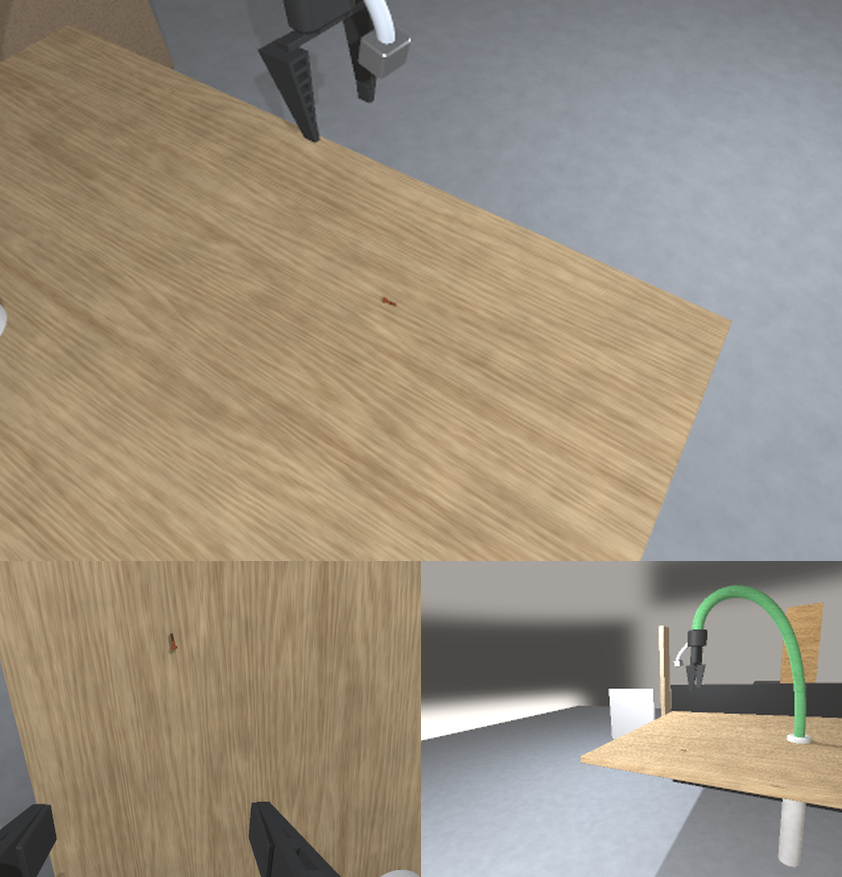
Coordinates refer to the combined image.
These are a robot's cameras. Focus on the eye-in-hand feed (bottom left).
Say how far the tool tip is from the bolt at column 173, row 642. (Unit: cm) 25.6 centimetres
